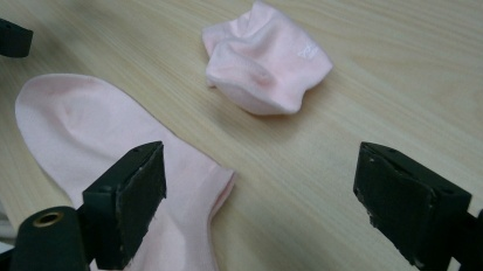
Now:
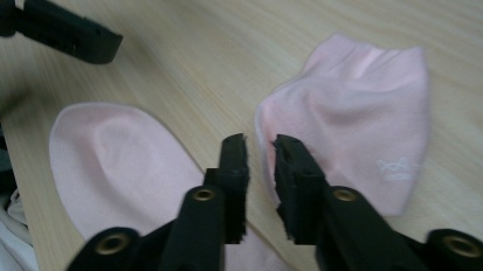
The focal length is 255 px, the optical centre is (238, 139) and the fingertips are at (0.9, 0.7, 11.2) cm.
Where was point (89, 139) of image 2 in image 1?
[53, 108]
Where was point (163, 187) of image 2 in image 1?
[123, 134]
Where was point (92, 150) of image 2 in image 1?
[57, 116]
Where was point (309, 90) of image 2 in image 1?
[229, 43]
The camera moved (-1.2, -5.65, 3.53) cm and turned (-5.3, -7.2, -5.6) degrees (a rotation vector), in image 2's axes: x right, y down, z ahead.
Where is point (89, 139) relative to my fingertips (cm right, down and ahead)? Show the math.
In image 1: (53, 108)
Lens distortion: small
With the camera's turn undone = (53, 108) rotated by (5.3, 7.2, 5.6) degrees = (100, 72)
Shift in y = 72 - 139 = -67 px
Pixels from centre = 72 - 139 = -67 px
Depth = (focal length * move down - pixels from centre * move ahead) / shift = (255 * (-5.65) - (-67) * 3.53) / (-67) = (-1440.75 - (-236.51)) / (-67) = -1204.24 / (-67) = 18.0 cm
Right of the camera = (x - centre x) * depth / focal length = (89 - 238) * 18.0 / 255 = -10.5 cm
Down from the camera = (y - centre y) * depth / focal length = (139 - 139) * 18.0 / 255 = 0.0 cm
Offset = (right, down, depth) - fingertips = (-10.5, 0.0, 18.0) - (0.9, 0.7, 11.2) = (-11.4, -0.7, 6.8) cm
Between the fingers? no
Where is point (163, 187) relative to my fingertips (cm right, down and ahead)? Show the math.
In image 1: (123, 134)
Lens distortion: small
With the camera's turn undone = (123, 134) rotated by (5.3, 7.2, 5.6) degrees = (161, 102)
Shift in y = 102 - 187 = -85 px
Pixels from centre = 102 - 139 = -37 px
Depth = (focal length * move down - pixels from centre * move ahead) / shift = (255 * (-5.65) - (-37) * 3.53) / (-85) = (-1440.75 - (-130.61)) / (-85) = -1310.14 / (-85) = 15.4 cm
Right of the camera = (x - centre x) * depth / focal length = (163 - 238) * 15.4 / 255 = -4.5 cm
Down from the camera = (y - centre y) * depth / focal length = (187 - 139) * 15.4 / 255 = 2.9 cm
Offset = (right, down, depth) - fingertips = (-4.5, 2.9, 15.4) - (0.9, 0.7, 11.2) = (-5.4, 2.2, 4.2) cm
Between the fingers? no
